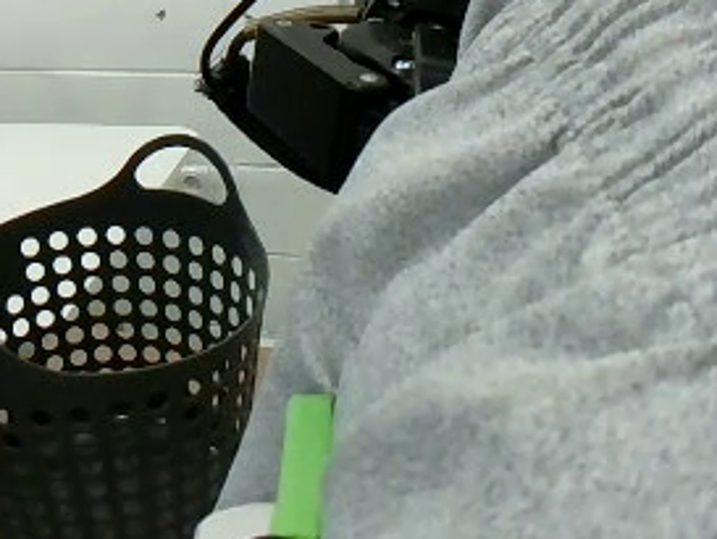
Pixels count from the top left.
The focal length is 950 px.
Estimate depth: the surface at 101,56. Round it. 175 centimetres.
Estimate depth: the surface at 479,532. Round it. 8 centimetres.
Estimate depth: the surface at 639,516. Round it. 8 centimetres.
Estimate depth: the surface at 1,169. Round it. 123 centimetres.
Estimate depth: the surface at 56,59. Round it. 177 centimetres.
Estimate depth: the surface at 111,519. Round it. 57 centimetres.
